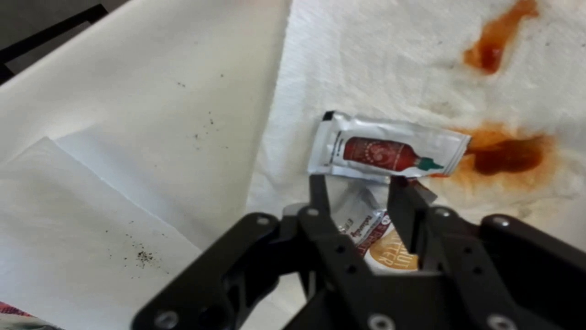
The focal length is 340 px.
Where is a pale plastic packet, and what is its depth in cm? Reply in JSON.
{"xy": [371, 149], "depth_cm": 17.2}
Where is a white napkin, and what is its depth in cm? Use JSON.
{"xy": [92, 255], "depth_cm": 24.1}
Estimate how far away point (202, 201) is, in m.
0.206
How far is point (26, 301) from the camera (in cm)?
25.7
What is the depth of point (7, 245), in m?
0.236
